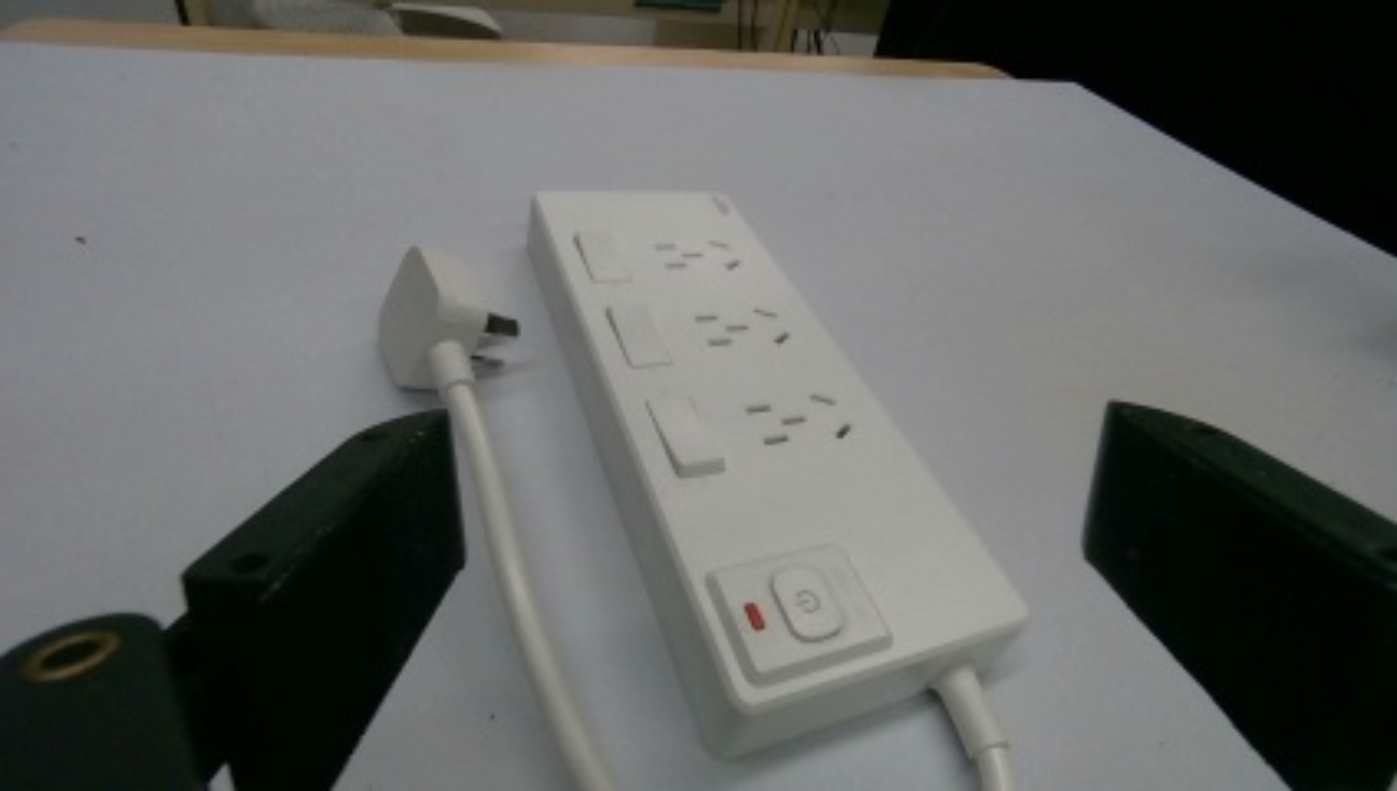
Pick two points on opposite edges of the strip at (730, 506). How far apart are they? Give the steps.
Real span ≈ 8.9 cm
Edges: (631, 544), (906, 442)
Span in pixels = √((906 - 631)² + (544 - 442)²) = 293 px
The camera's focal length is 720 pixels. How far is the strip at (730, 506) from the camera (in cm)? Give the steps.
Distance from the camera = focal length · real span / span in pixels = 720 · 8.9 / 293 = 21.9 cm
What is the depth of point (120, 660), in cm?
5.6
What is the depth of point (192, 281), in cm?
24.2
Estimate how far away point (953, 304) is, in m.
0.335
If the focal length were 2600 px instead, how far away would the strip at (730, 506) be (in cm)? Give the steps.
Distance from the camera = focal length · real span / span in pixels = 2600 · 8.9 / 293 = 79.0 cm
